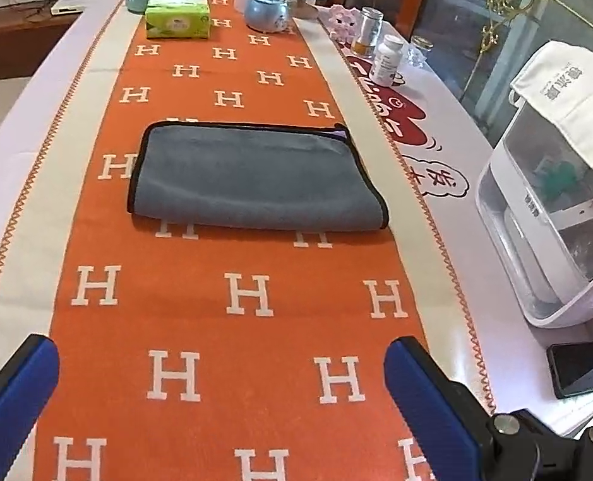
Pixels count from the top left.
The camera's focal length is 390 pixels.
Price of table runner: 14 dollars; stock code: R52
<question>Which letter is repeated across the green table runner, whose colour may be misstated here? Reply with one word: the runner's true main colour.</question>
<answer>Orange</answer>
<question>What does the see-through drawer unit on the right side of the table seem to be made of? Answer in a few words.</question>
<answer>White and clear plastic</answer>
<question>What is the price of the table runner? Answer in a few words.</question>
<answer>14 dollars</answer>
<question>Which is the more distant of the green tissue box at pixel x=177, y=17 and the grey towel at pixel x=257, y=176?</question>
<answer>The green tissue box.</answer>
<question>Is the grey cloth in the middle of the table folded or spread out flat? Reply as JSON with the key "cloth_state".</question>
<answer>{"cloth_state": "folded"}</answer>
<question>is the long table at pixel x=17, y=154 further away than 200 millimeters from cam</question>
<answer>Yes.</answer>
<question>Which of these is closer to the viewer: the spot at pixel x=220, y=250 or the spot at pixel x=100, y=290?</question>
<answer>The spot at pixel x=100, y=290.</answer>
